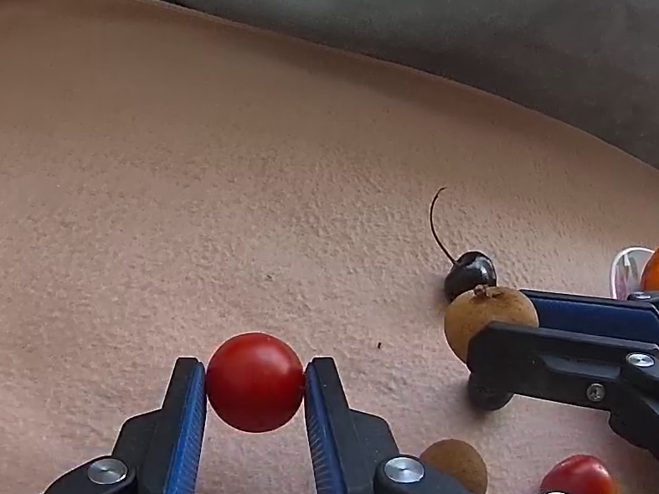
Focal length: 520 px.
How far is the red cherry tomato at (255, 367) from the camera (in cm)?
12.4
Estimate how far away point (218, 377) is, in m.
0.119
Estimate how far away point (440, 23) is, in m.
0.293
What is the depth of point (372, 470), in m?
0.081
